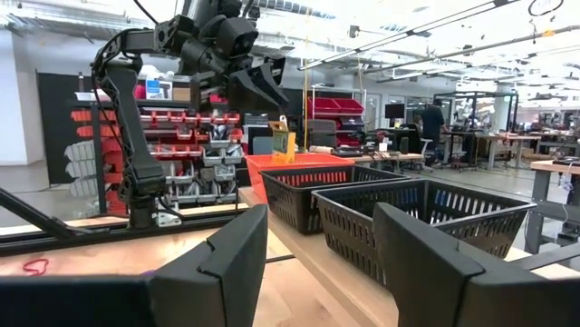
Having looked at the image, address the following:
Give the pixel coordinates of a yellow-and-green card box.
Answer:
(283,137)

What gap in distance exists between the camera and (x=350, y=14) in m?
4.46

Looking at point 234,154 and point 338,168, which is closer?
point 338,168

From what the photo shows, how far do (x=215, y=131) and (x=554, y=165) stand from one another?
8.176 ft

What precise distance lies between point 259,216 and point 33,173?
5664 mm

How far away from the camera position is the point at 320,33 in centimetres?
482.4

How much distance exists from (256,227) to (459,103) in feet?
20.95

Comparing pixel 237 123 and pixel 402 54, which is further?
pixel 402 54

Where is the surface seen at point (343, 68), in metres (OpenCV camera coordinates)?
(0.960, -1.807, 5.477)

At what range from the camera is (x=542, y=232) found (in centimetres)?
238.0

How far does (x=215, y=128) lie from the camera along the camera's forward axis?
2261mm

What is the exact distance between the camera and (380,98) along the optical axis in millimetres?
5590

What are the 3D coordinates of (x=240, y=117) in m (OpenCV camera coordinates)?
(-0.417, -0.392, 2.409)

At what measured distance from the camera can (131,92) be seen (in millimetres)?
664

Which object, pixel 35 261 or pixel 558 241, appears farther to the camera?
pixel 558 241

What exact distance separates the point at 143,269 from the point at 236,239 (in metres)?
0.54

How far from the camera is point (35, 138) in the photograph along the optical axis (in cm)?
444.5

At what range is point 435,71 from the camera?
17.736ft
